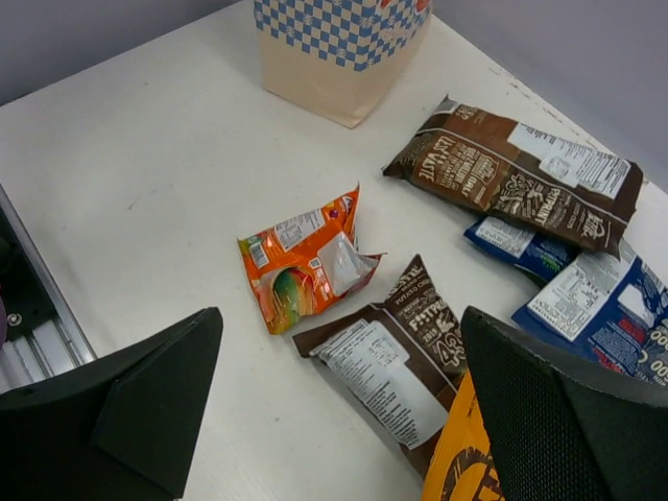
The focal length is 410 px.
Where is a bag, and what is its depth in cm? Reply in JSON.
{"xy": [335, 54], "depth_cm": 48.8}
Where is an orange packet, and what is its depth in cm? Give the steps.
Position in the image: (305, 263)
Endpoints: (252, 290), (355, 243)
Span in pixels = √((355 - 252)² + (290 - 243)²) = 113 px
True span ≈ 12.5 cm
Distance = focal length × true span / span in pixels = 410 × 12.5 / 113 = 45.4 cm
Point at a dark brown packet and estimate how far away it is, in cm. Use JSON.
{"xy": [419, 318], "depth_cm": 39.2}
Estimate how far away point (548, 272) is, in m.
0.46
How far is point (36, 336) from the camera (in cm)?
43.6
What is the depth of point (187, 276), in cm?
47.8
